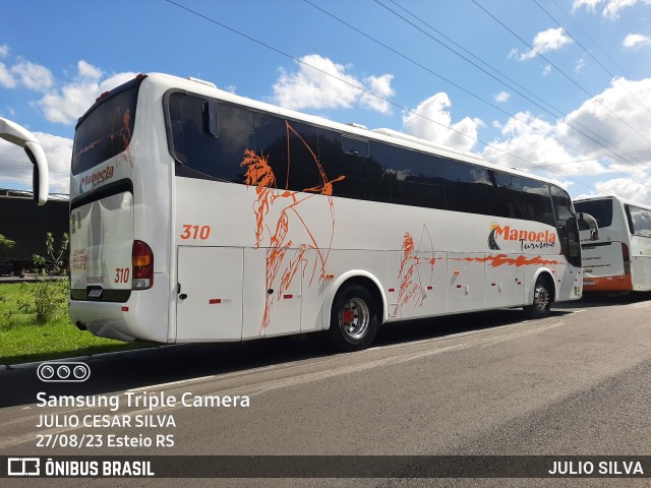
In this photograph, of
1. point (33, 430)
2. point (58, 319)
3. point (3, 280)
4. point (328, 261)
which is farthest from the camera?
point (3, 280)

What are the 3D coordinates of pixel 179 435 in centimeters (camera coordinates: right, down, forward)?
(-124, 163, 433)

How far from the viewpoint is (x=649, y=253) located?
60.4 feet

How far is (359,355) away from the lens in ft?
26.0

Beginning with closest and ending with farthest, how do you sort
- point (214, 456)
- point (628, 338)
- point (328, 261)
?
1. point (214, 456)
2. point (328, 261)
3. point (628, 338)

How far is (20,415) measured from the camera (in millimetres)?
5027

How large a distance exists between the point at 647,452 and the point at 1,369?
7.59 meters

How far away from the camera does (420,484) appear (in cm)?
335

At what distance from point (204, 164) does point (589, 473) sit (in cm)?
516

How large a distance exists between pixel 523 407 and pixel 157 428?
11.4ft

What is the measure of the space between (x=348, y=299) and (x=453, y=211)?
350 centimetres

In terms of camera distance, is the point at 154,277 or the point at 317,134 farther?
the point at 317,134

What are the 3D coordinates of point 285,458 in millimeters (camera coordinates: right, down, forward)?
(-300, 1599, 3795)

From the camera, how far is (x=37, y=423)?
476cm

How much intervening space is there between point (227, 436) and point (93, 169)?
14.5 feet

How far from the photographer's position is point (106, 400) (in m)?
5.54

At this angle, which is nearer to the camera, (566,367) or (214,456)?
(214,456)

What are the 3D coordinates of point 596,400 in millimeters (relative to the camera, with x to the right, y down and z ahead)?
(2794, 1609, 5238)

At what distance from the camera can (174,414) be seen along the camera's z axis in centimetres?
494

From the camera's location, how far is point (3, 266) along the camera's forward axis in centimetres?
3147

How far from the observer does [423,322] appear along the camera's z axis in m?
12.8

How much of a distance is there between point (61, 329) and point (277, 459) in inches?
316

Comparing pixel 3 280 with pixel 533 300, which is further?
pixel 3 280
